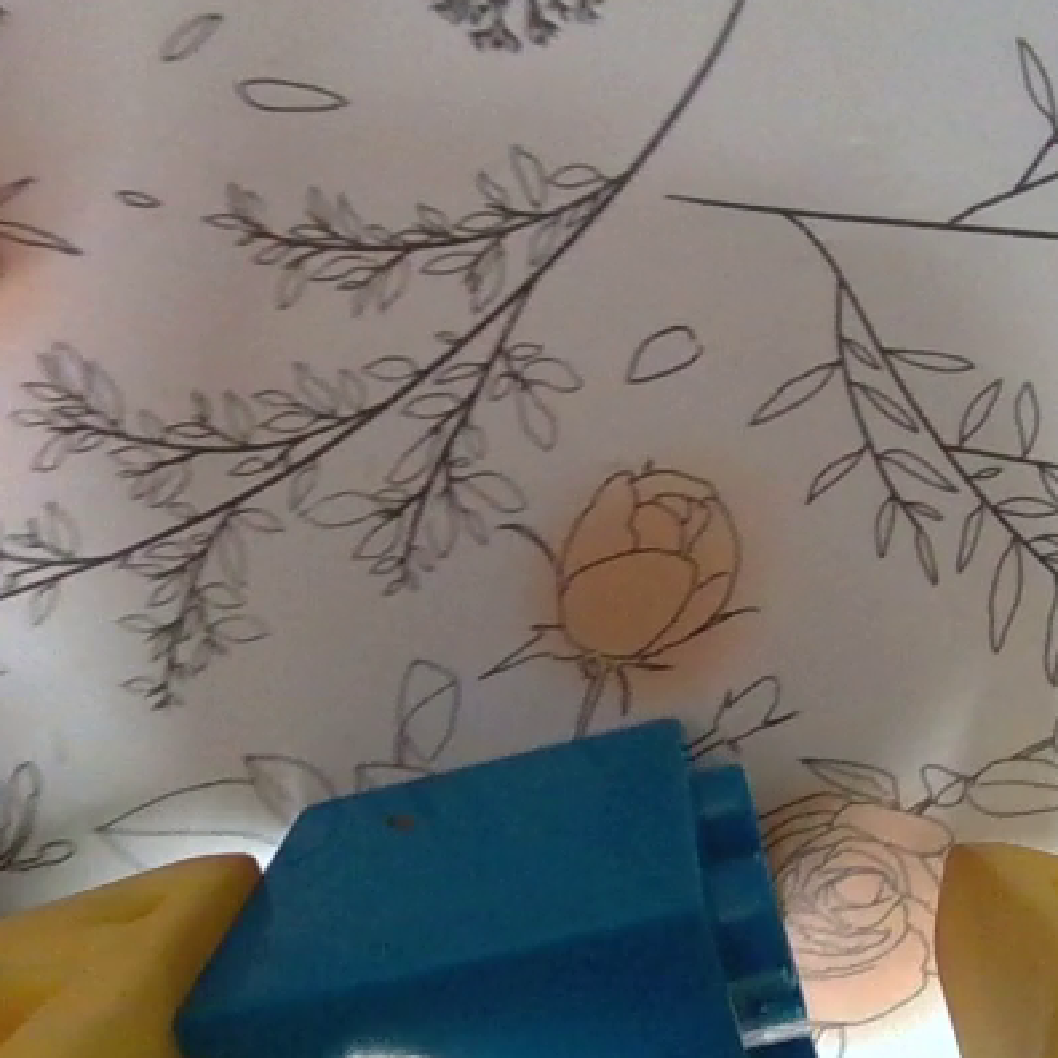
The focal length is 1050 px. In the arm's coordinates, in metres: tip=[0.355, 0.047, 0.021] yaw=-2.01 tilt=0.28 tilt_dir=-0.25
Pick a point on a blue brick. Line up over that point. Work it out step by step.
Blue brick: at (527, 947)
Spot straight below the gripper: (606, 901)
Gap right in the picture ≈ -0.004 m
Gap up in the picture ≈ 0.009 m, after correcting for the viewing angle (in raw pixels, the point is below the landing spot)
Picture right, in the arm's axes = (cos(yaw), sin(yaw)) = (cos(-2.01), sin(-2.01)) = (-0.425, -0.905)
Picture up, in the arm's axes = (-sin(yaw), cos(yaw)) = (0.905, -0.425)
Move = gap right × picture right + gap up × picture up = -0.004 × (-0.425, -0.905) + 0.009 × (0.905, -0.425) = (0.010, 0.000) m
New position = tip + move = (0.355, 0.047) + (0.010, 0.000) = (0.365, 0.047) m
Distance to move = √(0.010² + 0.000²) = 0.010 m
Lined up already (within 0.02 m)? 0.010 < 0.02, so yes
